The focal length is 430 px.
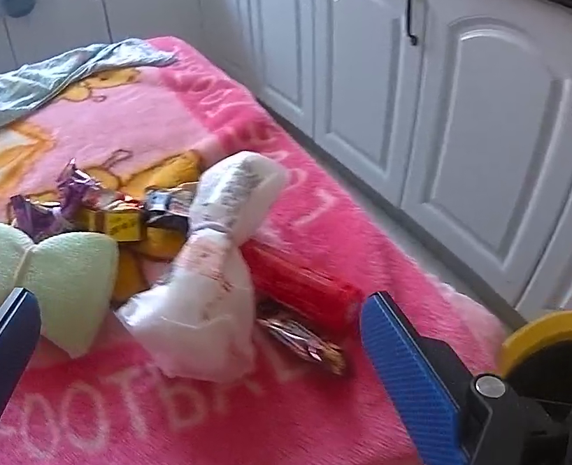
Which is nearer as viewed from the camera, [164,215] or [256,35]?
[164,215]

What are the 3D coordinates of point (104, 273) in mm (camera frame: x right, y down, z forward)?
(-116, 28, 259)

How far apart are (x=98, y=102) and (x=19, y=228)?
0.307 m

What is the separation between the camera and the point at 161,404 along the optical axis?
230 mm

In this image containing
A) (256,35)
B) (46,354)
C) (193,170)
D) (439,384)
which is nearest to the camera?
(439,384)

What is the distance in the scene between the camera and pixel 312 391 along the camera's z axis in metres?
0.240

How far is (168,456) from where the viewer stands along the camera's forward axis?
0.206m

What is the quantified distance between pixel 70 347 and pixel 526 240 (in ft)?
2.640

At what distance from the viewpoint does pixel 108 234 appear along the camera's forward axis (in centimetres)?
29.5

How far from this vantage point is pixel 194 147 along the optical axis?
42.1 centimetres

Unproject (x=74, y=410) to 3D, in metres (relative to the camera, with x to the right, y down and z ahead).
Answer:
(-0.120, 0.111, 0.219)

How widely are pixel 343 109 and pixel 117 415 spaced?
1.052 meters

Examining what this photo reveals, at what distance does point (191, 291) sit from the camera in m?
0.222

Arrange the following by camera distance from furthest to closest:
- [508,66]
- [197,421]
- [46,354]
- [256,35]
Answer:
[256,35] → [508,66] → [46,354] → [197,421]

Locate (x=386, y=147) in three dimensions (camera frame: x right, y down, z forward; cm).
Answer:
(25.8, -20.6, 105.3)

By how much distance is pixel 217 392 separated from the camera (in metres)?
0.239

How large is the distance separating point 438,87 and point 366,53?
0.234 meters

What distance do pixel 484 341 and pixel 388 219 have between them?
924 mm

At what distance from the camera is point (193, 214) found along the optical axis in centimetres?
27.9

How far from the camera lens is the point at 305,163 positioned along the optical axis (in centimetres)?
41.3

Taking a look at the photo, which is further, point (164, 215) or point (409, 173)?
point (409, 173)

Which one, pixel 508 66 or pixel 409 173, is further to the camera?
pixel 409 173

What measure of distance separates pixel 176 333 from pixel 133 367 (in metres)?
0.058
